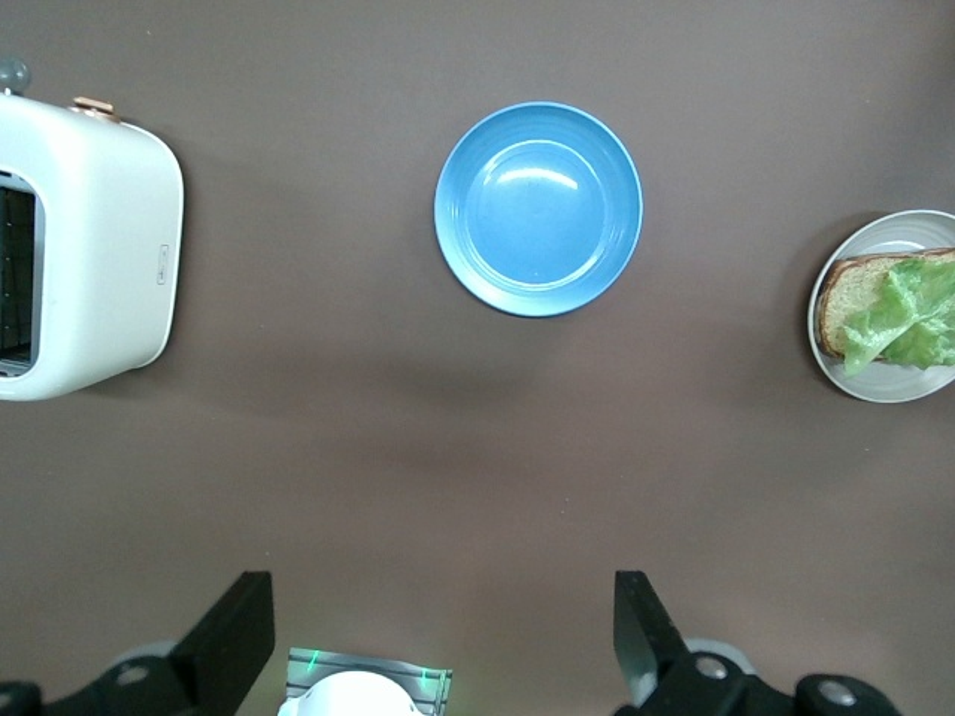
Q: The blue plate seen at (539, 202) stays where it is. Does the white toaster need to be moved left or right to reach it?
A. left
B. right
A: B. right
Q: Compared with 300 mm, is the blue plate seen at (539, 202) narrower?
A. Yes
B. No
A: A. Yes
